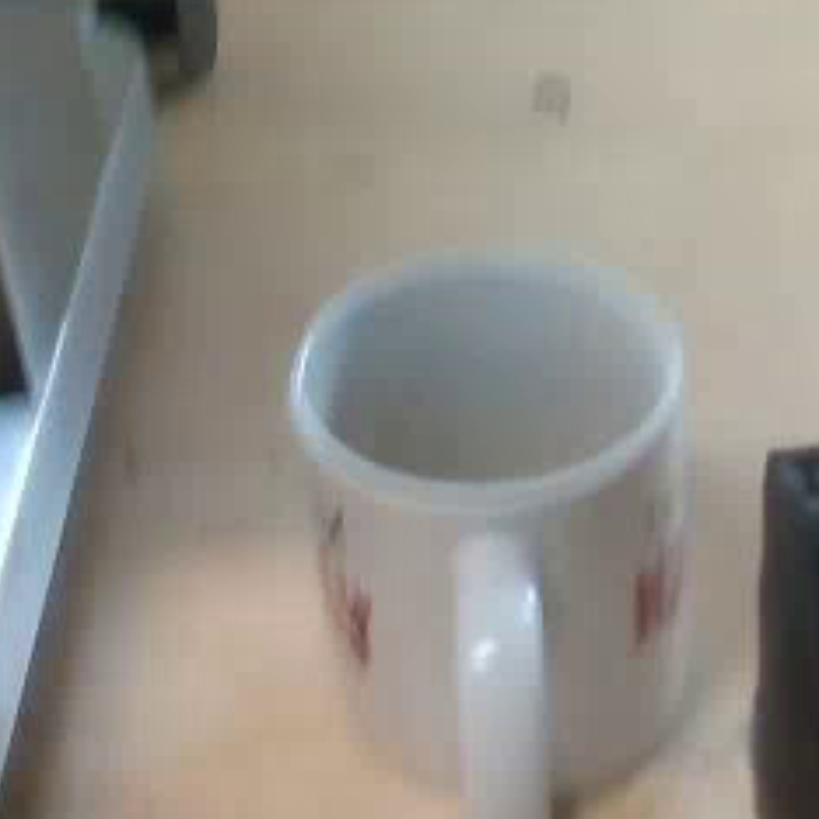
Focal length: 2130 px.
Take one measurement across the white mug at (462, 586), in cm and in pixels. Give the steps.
True span ≈ 7.5 cm
Opposite edges: (326, 594), (686, 574)
Span in the image = √((686 - 326)² + (594 - 574)²) = 361 px
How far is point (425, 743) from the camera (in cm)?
46.5
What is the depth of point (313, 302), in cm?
63.0
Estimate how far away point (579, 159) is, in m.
0.67
